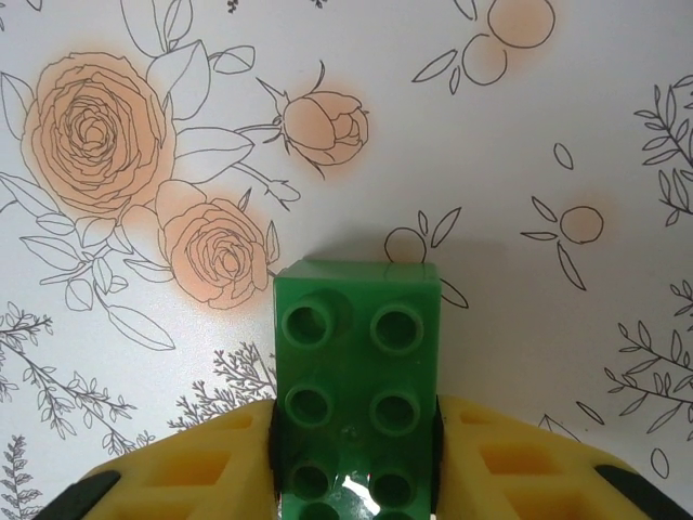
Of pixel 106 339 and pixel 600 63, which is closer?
pixel 600 63

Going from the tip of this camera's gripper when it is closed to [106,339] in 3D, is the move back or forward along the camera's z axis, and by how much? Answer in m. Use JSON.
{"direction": "forward", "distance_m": 0.019}

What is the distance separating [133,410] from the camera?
11.5cm

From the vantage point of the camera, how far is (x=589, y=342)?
9.2 centimetres

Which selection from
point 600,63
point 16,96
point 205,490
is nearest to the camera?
point 205,490

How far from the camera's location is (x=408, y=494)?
0.08 m

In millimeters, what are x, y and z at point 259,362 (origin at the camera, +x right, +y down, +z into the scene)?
(-23, 26, 106)

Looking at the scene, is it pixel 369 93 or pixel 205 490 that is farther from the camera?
pixel 369 93

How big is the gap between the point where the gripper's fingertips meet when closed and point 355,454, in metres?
0.01

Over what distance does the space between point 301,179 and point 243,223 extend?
0.70 inches

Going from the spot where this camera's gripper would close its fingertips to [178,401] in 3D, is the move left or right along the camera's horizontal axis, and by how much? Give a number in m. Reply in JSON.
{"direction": "left", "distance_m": 0.047}

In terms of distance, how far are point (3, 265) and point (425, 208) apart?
0.11 meters

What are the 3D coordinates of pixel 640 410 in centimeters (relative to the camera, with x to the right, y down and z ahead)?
(6.4, 3.3, 9.2)

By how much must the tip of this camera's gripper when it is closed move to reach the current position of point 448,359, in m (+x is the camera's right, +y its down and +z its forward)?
(0.022, -0.013, 0.004)

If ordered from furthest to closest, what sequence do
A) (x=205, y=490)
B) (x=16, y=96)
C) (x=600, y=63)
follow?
(x=16, y=96) → (x=600, y=63) → (x=205, y=490)

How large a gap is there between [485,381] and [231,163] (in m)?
0.08

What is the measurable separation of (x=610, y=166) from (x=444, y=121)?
0.03 metres

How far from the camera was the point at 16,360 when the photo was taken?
0.391 feet

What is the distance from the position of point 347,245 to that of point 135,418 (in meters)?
0.08

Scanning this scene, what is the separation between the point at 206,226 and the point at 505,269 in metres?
0.07

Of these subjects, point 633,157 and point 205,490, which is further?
point 633,157

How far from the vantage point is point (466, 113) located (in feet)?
0.29

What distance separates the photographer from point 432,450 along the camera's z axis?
0.08 metres

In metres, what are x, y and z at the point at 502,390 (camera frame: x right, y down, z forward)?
(0.035, 0.030, 0.097)

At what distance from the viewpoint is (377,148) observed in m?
0.09

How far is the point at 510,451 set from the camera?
0.233 feet

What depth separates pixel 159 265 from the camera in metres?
0.11
